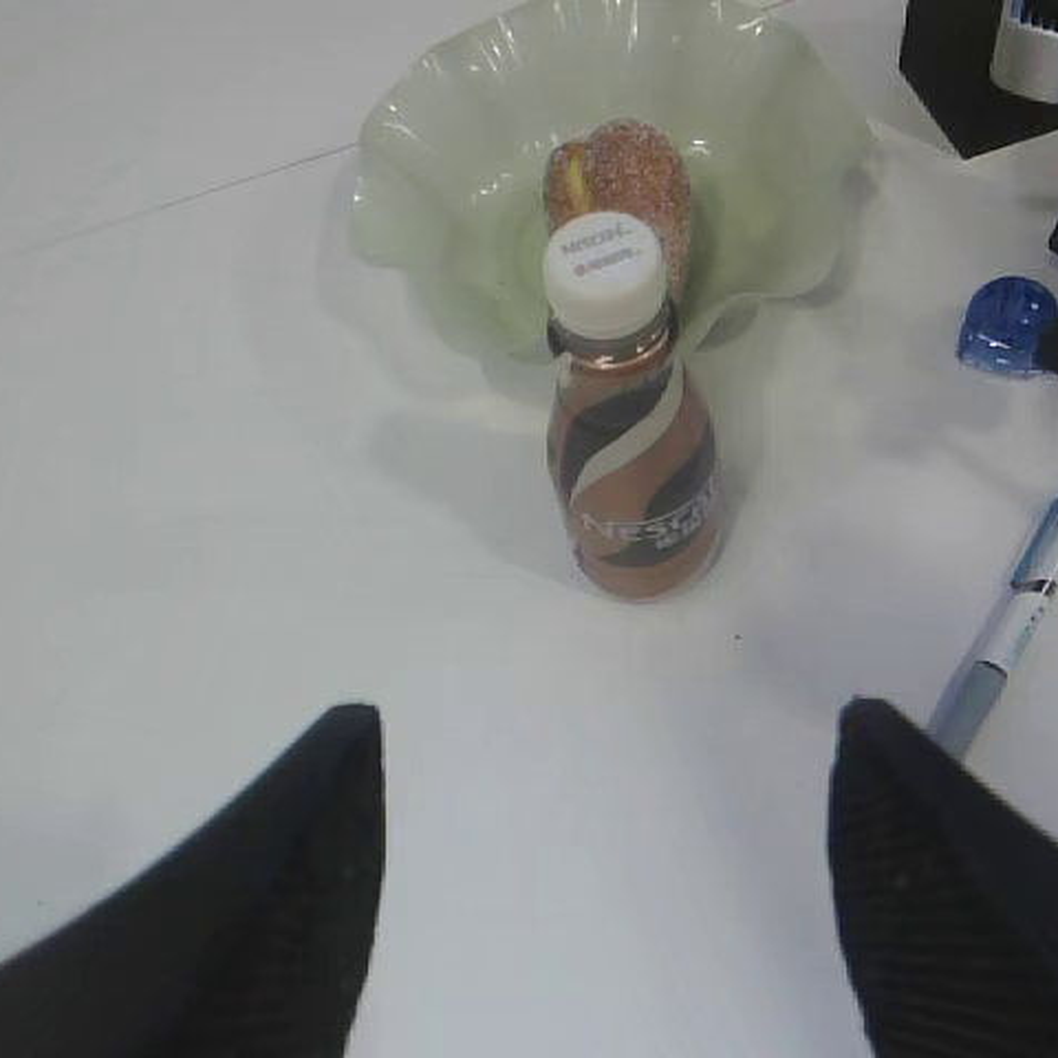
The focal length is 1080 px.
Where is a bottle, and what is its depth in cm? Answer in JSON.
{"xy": [631, 450], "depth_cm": 32.4}
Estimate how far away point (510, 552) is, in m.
0.424
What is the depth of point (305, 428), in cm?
46.7
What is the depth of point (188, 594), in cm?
43.3
